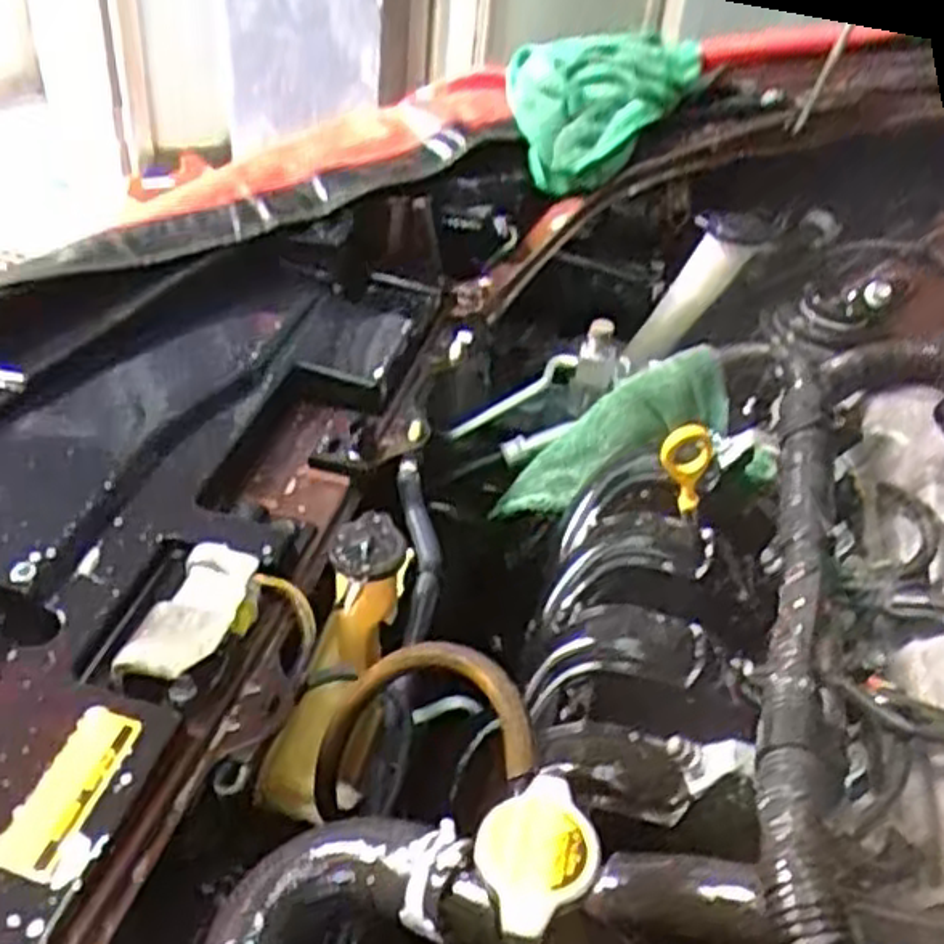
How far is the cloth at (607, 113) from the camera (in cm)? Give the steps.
Edges: (505, 76), (701, 76)
True span: about 16.1 cm
Apparent span = 701 - 505 = 196 px
Focal length: about 1000 px
Depth = focal length * true span / apparent span = 1000 * 16.1 / 196 = 82.1 cm
